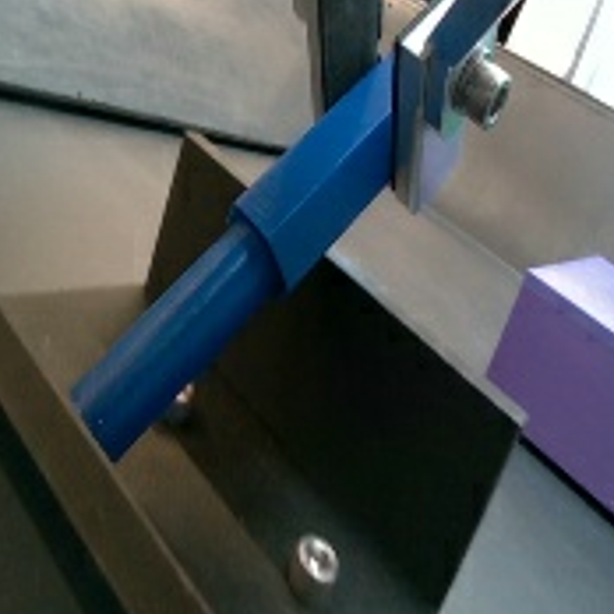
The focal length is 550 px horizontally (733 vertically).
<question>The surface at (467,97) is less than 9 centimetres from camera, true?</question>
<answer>No.</answer>
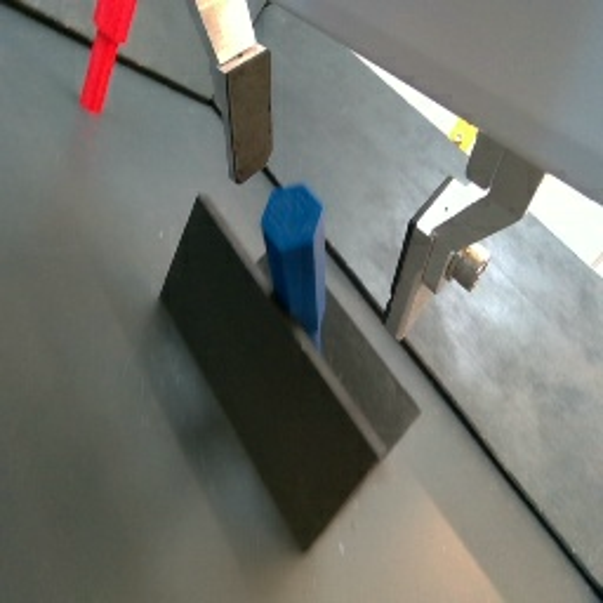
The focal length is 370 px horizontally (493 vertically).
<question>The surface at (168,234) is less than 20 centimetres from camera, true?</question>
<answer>No.</answer>
